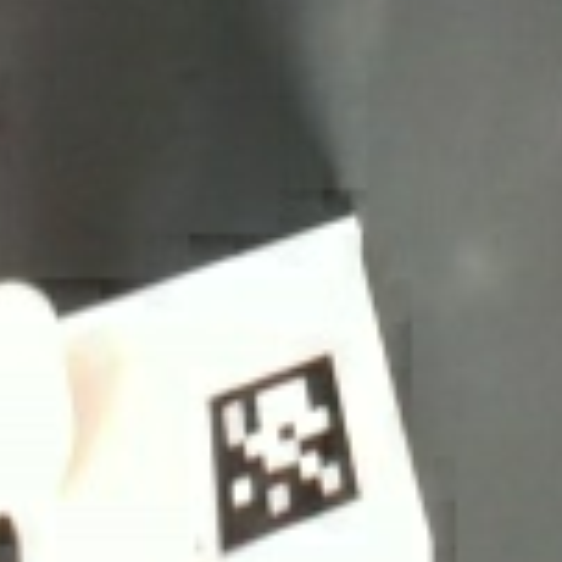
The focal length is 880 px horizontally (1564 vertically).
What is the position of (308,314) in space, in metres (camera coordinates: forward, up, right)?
(0.147, -0.003, 0.005)

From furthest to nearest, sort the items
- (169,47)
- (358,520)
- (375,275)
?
(375,275) > (169,47) > (358,520)

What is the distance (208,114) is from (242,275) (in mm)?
17

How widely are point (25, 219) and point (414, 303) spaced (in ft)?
0.233

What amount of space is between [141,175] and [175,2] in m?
0.019

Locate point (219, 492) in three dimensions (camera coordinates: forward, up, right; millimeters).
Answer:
(129, -17, -9)

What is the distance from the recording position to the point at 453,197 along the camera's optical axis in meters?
0.162

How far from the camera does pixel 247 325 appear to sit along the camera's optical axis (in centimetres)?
14.8

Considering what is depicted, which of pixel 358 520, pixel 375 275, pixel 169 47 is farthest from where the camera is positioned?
pixel 375 275

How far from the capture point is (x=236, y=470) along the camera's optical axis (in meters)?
0.131

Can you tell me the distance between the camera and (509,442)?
18.3 cm

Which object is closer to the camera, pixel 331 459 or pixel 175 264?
pixel 331 459

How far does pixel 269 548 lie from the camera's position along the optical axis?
0.403 feet

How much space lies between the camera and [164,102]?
0.481ft

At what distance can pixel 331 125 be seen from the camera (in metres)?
0.153

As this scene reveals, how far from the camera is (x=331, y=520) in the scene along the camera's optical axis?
0.407ft

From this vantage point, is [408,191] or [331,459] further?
[408,191]

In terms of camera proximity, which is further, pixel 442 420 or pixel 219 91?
pixel 442 420

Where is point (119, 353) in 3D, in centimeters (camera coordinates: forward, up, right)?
(14.8, -0.7, -2.6)

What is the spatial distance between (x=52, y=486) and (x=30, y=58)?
0.125 ft

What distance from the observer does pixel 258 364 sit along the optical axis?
142 millimetres

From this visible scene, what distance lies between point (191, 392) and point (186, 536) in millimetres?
18

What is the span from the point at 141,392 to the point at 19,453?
2.1 centimetres
